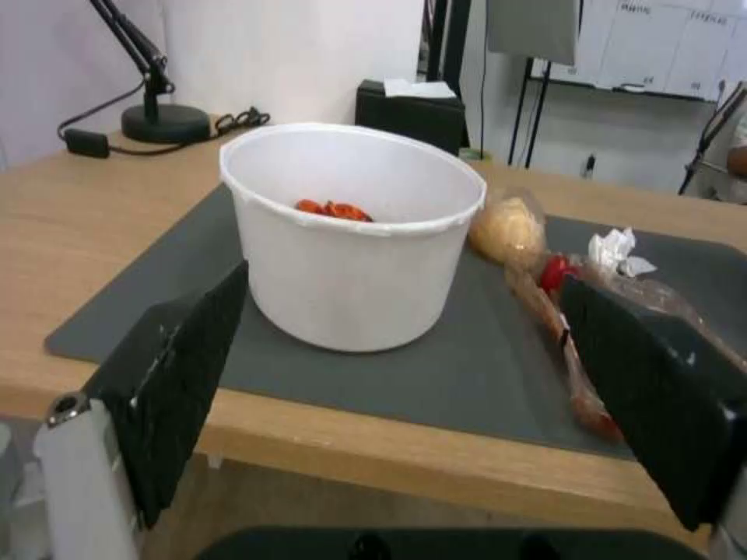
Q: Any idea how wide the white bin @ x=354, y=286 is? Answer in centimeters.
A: 16.7 cm
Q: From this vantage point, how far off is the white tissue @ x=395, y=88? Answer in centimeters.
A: 66.6 cm
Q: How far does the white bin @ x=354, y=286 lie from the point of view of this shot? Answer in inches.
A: 10.0 in
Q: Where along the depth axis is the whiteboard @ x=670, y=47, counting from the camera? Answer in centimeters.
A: 246.5 cm
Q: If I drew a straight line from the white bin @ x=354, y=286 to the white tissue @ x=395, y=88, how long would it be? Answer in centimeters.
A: 48.9 cm
